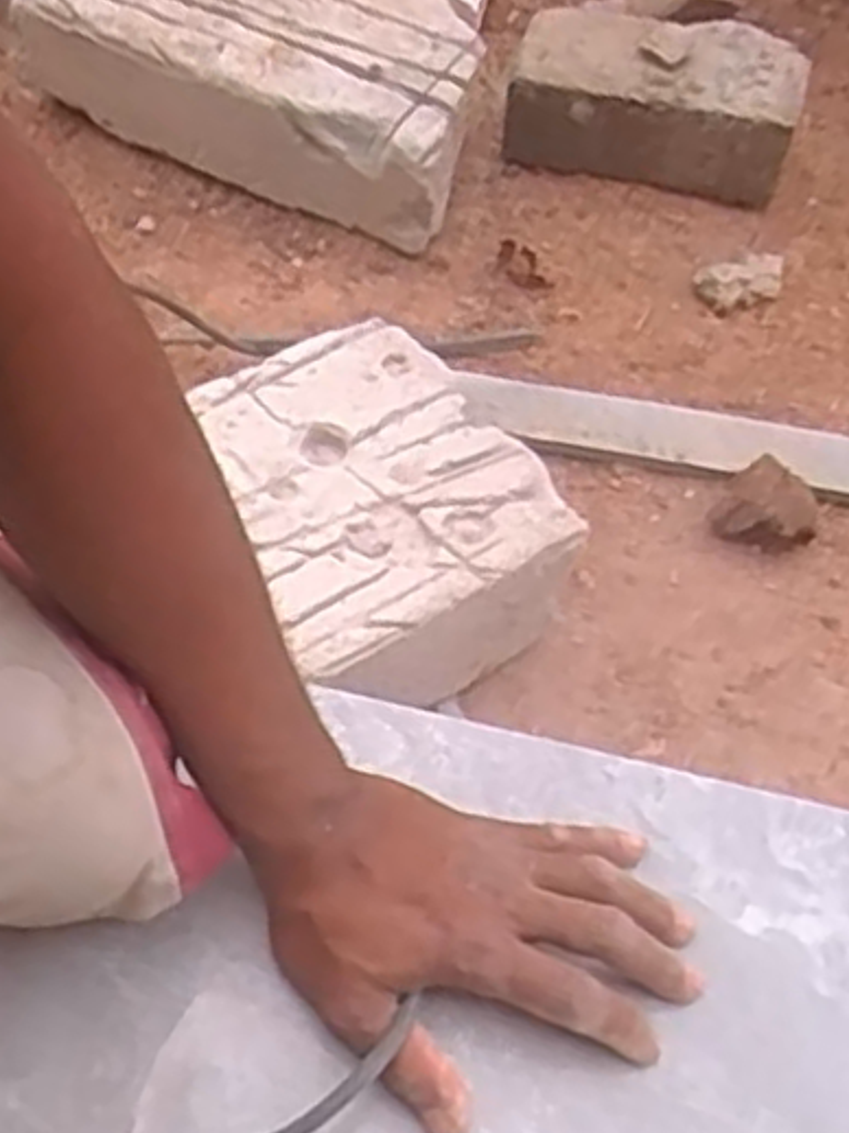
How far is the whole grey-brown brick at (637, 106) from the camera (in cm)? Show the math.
Edge pixels: (511, 71), (798, 124)
Real span ≈ 22.3 cm
Span in the image = √((798 − 511)² + (124 − 71)²) = 292 px
Focal length ≈ 1290 px
Distance = focal length × real span ÷ span in the image = 1290 × 22.3 ÷ 292 = 98.5 cm
